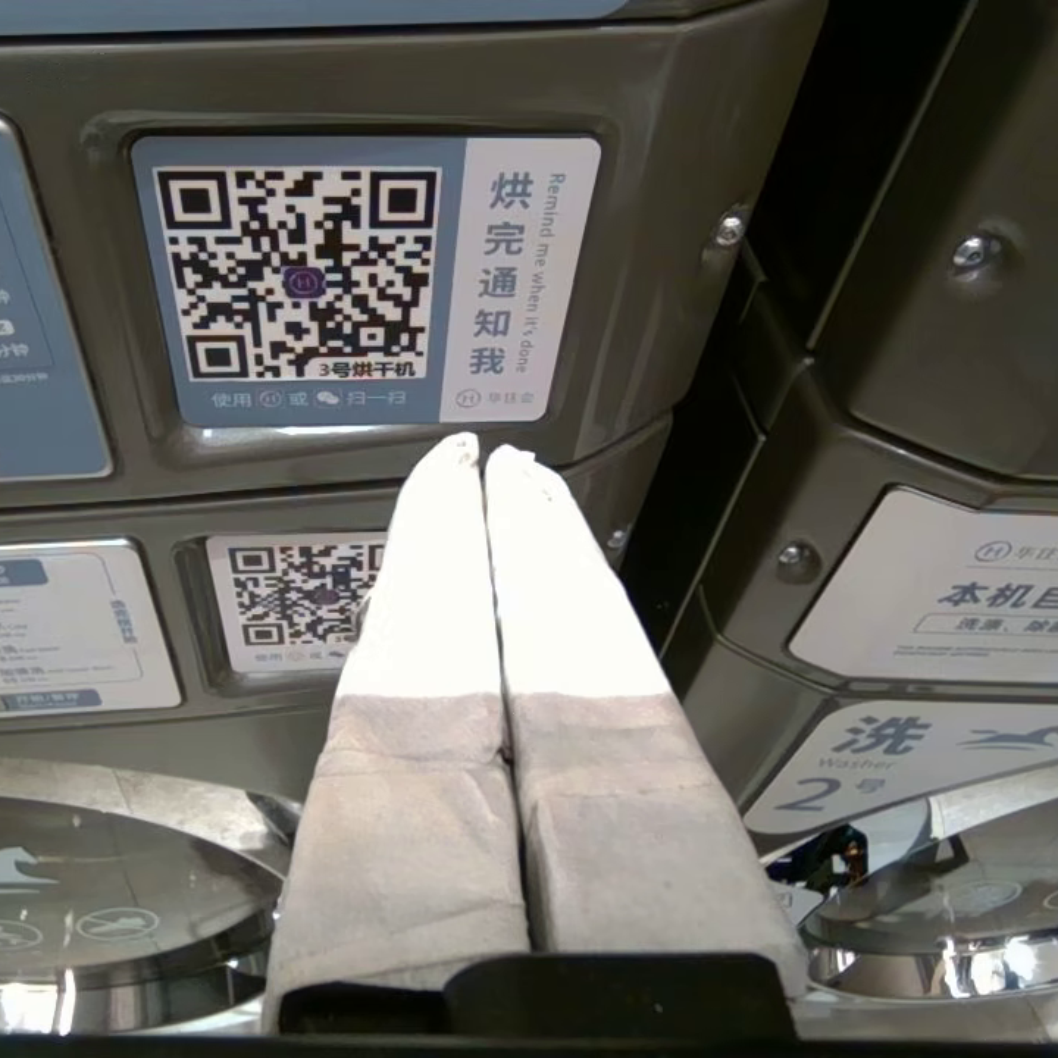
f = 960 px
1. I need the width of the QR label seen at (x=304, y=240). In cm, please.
6.5 cm
